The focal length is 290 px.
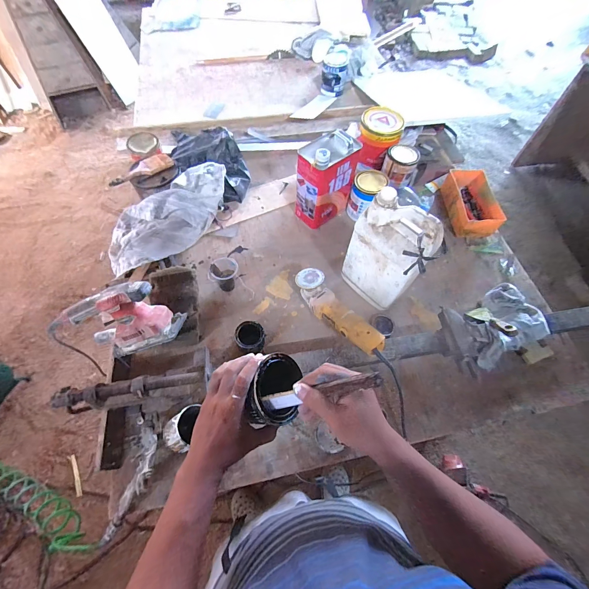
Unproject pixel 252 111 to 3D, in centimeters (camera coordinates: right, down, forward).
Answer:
(-18.3, -79.4, 126.0)

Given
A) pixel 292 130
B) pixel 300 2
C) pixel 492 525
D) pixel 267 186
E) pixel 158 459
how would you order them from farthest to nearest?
pixel 300 2 > pixel 292 130 > pixel 267 186 > pixel 158 459 > pixel 492 525

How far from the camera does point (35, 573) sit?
3.587 feet

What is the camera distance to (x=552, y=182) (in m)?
2.00

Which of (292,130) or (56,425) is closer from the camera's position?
(292,130)

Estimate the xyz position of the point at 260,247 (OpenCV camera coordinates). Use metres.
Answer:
(-0.107, -0.147, 0.917)

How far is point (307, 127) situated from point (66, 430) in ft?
5.50

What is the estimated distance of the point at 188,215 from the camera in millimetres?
915

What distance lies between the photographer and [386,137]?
3.132ft

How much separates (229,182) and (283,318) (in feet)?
1.55

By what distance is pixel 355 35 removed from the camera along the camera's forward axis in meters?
1.48

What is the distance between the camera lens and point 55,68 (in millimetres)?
1987

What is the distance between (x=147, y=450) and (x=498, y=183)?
273.9 centimetres

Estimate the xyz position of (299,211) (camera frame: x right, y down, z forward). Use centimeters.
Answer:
(1.7, -27.2, 95.6)

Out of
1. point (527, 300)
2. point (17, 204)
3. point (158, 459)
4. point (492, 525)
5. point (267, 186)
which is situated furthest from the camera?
point (17, 204)

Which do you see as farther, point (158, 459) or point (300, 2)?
point (300, 2)

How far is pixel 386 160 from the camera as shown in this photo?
3.187 feet

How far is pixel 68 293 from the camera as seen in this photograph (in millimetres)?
1663

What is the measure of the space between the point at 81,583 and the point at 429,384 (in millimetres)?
1458

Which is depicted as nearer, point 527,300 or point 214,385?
point 214,385

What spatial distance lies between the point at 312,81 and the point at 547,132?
5.608 feet

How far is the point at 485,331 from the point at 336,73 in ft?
3.80

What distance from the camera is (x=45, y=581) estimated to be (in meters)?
1.10
